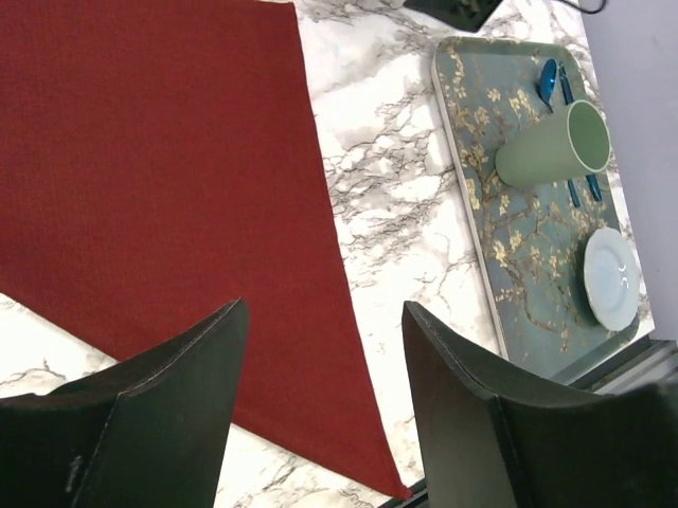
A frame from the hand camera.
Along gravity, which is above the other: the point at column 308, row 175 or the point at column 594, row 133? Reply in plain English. The point at column 594, row 133 is higher.
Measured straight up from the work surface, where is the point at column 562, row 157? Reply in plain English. Its height is 9.9 cm.
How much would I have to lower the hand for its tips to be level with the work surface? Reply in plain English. I'd estimate 20.8 cm.
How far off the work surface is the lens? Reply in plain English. It's 34.2 cm up.
